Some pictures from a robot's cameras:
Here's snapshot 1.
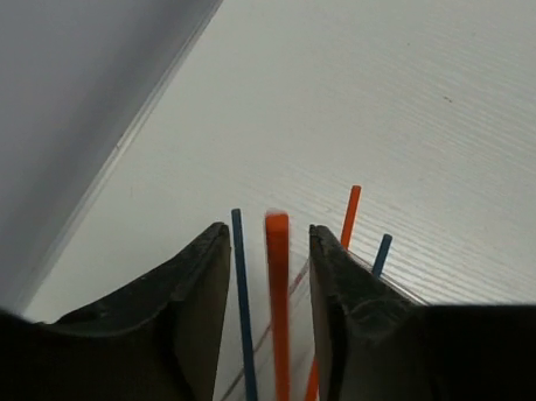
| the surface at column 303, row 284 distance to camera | 27.4 centimetres |
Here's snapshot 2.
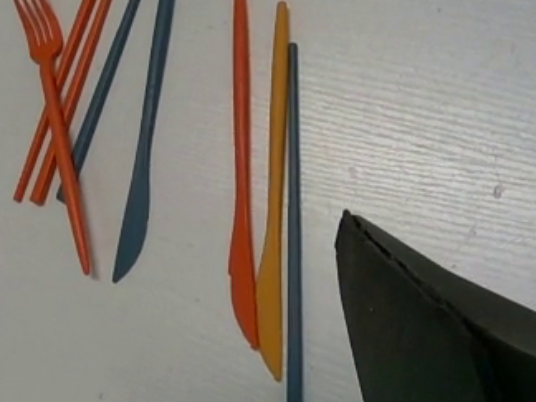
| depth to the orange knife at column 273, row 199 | 32.7 centimetres |
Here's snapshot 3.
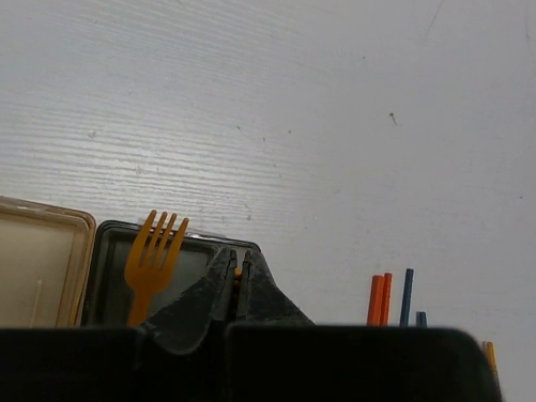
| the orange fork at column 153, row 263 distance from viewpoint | 19.8 centimetres |
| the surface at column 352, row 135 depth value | 31.5 centimetres |
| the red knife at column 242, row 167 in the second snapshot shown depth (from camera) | 33.3 centimetres |
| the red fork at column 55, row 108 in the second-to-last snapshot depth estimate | 35.8 centimetres |
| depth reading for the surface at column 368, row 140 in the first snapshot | 29.0 centimetres |
